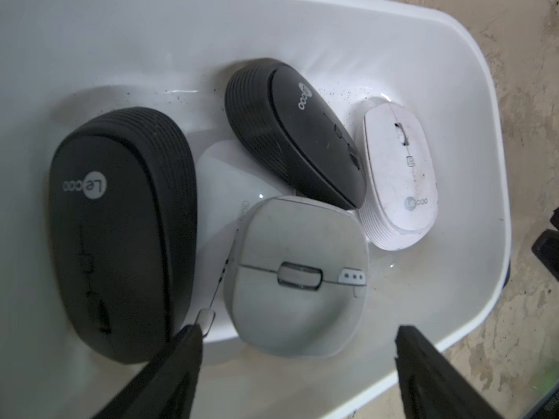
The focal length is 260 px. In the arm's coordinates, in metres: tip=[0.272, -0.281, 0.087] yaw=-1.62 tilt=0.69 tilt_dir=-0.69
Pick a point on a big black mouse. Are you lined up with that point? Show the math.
Big black mouse: pixel (121, 226)
Where the gripper would land if it went straight down: (296, 332)
Gap right in the image ≈ -0.058 m
Gap up in the image ≈ 0.038 m
Image right, in the arm's axes = (cos(yaw), sin(yaw)) = (cos(-1.62), sin(-1.62)) = (-0.049, -0.999)
Image up, in the arm's axes = (-sin(yaw), cos(yaw)) = (0.999, -0.049)
Move = gap right × image right + gap up × image up = -0.058 × (-0.049, -0.999) + 0.038 × (0.999, -0.049) = (0.041, 0.056) m
Target = tip + move = (0.272, -0.281) + (0.041, 0.056) = (0.313, -0.225) m
Length of the move = √(0.041² + 0.056²) = 0.069 m
Lined up (within 0.02 m)? 0.069 ≥ 0.02, so no
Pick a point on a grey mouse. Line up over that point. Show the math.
Grey mouse: pixel (296, 275)
Where the gripper would land if it went straight down: (296, 332)
Gap right in the image ≈ 0.000 m
Gap up in the image ≈ 0.021 m
Image right, in the arm's axes = (cos(yaw), sin(yaw)) = (cos(-1.62), sin(-1.62)) = (-0.049, -0.999)
Image up, in the arm's axes = (-sin(yaw), cos(yaw)) = (0.999, -0.049)
Move = gap right × image right + gap up × image up = 0.000 × (-0.049, -0.999) + 0.021 × (0.999, -0.049) = (0.021, -0.001) m
Target = tip + move = (0.272, -0.281) + (0.021, -0.001) = (0.293, -0.282) m
Length of the move = √(0.021² + (-0.001)²) = 0.021 m
Lined up to begin with (within 0.02 m)? 0.021 ≥ 0.02, so no
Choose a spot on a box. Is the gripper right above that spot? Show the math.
Box: pixel (101, 22)
Where the gripper would land if it went straight down: (296, 332)
Gap right in the image ≈ -0.066 m
Gap up in the image ≈ 0.102 m
Image right, in the arm's axes = (cos(yaw), sin(yaw)) = (cos(-1.62), sin(-1.62)) = (-0.049, -0.999)
Image up, in the arm's axes = (-sin(yaw), cos(yaw)) = (0.999, -0.049)
Move = gap right × image right + gap up × image up = -0.066 × (-0.049, -0.999) + 0.102 × (0.999, -0.049) = (0.105, 0.061) m
Target = tip + move = (0.272, -0.281) + (0.105, 0.061) = (0.377, -0.220) m
Length of the move = √(0.105² + 0.061²) = 0.121 m
Lined up (within 0.02 m)? 0.121 ≥ 0.02, so no
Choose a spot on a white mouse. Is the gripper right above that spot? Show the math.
White mouse: pixel (398, 176)
Where the gripper would land if it went straight down: (296, 332)
Gap right in the image ≈ 0.090 m
Gap up in the image ≈ 0.065 m
Image right, in the arm's axes = (cos(yaw), sin(yaw)) = (cos(-1.62), sin(-1.62)) = (-0.049, -0.999)
Image up, in the arm's axes = (-sin(yaw), cos(yaw)) = (0.999, -0.049)
Move = gap right × image right + gap up × image up = 0.090 × (-0.049, -0.999) + 0.065 × (0.999, -0.049) = (0.061, -0.093) m
Target = tip + move = (0.272, -0.281) + (0.061, -0.093) = (0.333, -0.374) m
Length of the move = √(0.061² + (-0.093)²) = 0.111 m
Lined up (within 0.02 m)? 0.111 ≥ 0.02, so no
